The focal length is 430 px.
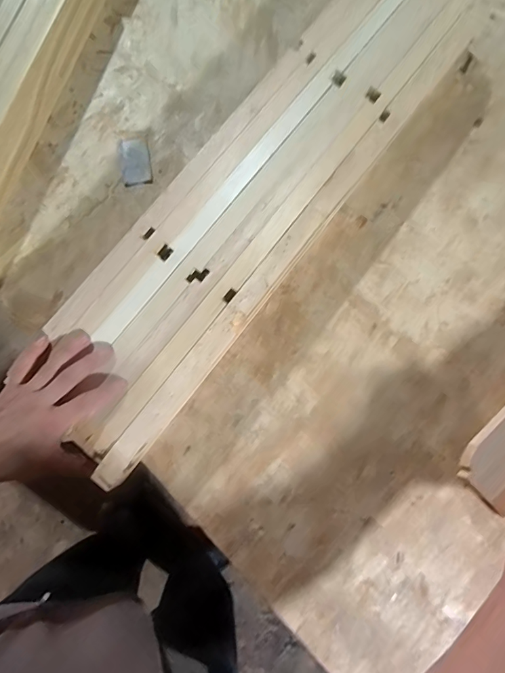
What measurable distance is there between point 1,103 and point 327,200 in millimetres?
454

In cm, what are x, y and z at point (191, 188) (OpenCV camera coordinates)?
(-7.7, -18.8, 54.2)

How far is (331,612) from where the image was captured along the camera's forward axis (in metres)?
0.527

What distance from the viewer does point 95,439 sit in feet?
1.621

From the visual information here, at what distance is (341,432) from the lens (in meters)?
0.566

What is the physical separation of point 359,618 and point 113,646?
11.34 inches

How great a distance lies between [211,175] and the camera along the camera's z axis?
1.791 feet

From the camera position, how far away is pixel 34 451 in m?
0.464

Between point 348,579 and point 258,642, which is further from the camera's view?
point 258,642

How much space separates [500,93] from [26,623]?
3.298 feet

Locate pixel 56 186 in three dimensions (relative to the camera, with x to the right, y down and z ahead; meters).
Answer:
(-0.290, -0.222, 0.636)

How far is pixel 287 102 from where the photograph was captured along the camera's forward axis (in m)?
0.566

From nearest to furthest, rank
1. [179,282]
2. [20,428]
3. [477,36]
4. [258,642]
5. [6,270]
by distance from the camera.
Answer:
[20,428] → [179,282] → [6,270] → [477,36] → [258,642]

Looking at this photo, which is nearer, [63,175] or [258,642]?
[63,175]

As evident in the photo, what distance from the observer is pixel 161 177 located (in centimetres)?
63.8

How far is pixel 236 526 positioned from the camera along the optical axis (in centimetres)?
54.3

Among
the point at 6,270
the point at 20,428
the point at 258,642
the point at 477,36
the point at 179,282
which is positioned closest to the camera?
the point at 20,428

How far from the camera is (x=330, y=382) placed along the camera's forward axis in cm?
57.8

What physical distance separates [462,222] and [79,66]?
63.8 centimetres

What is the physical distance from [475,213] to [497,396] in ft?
0.886

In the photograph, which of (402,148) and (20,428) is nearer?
(20,428)

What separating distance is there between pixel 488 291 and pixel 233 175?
39.2 centimetres

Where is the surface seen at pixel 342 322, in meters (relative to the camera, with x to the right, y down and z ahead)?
(0.125, -0.019, 0.593)
